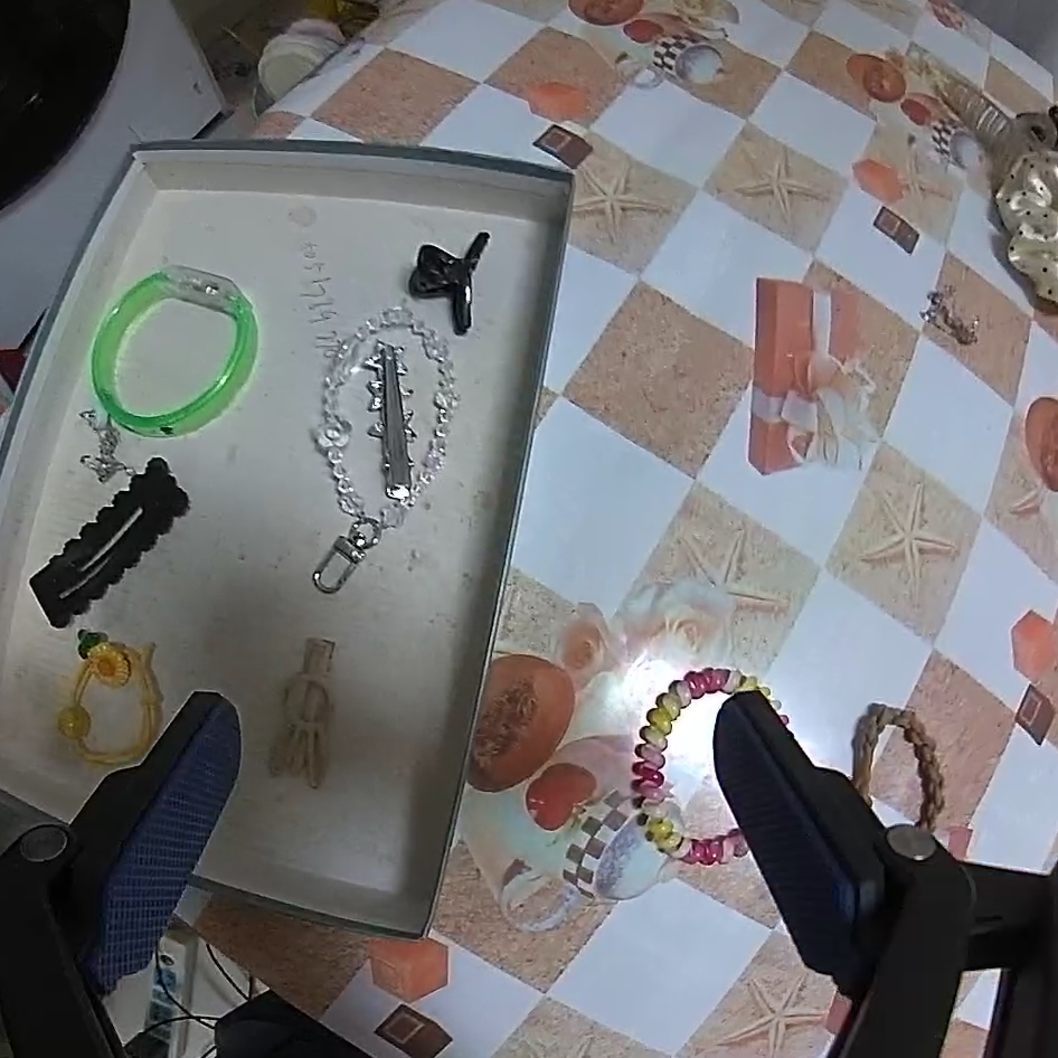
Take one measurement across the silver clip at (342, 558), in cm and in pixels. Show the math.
Physical span ≈ 3.2 cm
Endpoints: (319, 588), (373, 520)
Span in pixels = sqrt((373 - 319)^2 + (588 - 520)^2) = 87 px
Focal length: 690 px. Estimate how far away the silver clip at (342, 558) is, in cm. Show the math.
Distance = focal length * physical span / span in pixels = 690 * 3.2 / 87 = 25.4 cm
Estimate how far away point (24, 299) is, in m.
0.83
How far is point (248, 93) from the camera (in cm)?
100.2
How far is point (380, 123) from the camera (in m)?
0.30
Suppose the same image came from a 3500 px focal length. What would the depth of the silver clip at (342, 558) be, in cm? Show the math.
Distance = focal length * physical span / span in pixels = 3500 * 3.2 / 87 = 128.7 cm
